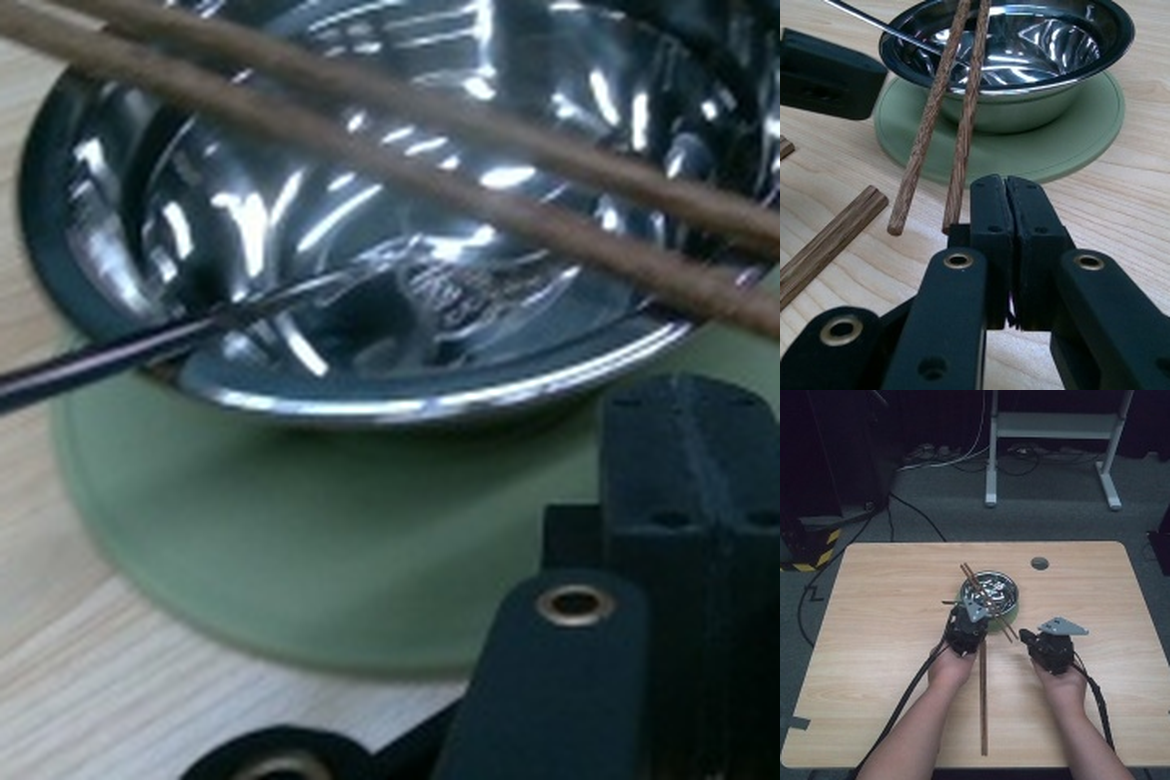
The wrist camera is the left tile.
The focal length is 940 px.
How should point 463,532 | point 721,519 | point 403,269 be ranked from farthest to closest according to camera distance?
point 403,269
point 463,532
point 721,519

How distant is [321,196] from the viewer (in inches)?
7.82

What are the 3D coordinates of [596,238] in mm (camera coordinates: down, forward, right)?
(-19, 117, 26)

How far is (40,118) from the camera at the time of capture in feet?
0.576

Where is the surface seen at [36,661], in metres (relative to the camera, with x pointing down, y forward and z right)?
(0.046, 0.173, -0.058)

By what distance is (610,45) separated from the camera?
0.192 meters

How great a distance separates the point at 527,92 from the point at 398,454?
86mm

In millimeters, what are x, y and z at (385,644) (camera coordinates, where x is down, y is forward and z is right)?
(42, 156, 0)

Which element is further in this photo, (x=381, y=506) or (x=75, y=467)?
(x=75, y=467)

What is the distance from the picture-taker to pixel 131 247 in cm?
16.9

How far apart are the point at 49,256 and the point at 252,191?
0.051 metres

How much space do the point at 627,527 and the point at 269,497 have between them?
0.122 metres

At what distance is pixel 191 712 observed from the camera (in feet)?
0.525

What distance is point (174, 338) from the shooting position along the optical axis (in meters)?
0.134

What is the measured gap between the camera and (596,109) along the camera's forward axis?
19.5 centimetres

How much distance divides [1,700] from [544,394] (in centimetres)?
10.9

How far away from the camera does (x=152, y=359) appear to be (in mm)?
132

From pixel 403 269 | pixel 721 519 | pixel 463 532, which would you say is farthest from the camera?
pixel 403 269

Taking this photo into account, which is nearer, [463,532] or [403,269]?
[463,532]

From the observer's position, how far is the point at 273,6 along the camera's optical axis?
0.664ft

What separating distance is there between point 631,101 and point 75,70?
0.105 metres

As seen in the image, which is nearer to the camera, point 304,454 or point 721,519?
point 721,519

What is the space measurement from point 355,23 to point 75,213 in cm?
7.8
